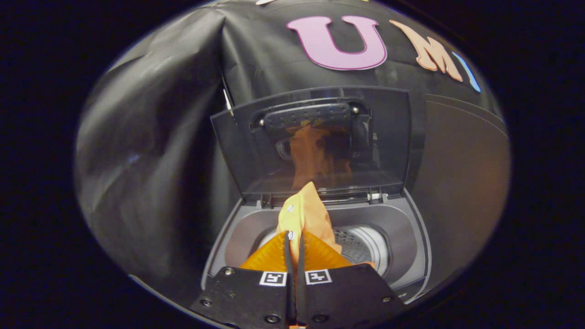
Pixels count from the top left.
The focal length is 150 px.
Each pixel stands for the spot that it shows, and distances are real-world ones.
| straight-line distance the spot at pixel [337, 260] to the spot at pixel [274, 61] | 524 mm. |
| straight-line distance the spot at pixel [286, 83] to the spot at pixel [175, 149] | 374 mm. |
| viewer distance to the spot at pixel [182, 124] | 282 mm. |
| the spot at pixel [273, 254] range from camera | 93 mm. |
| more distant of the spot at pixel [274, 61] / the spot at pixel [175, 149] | The spot at pixel [274, 61]. |
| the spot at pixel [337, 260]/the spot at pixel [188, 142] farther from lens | The spot at pixel [188, 142]. |
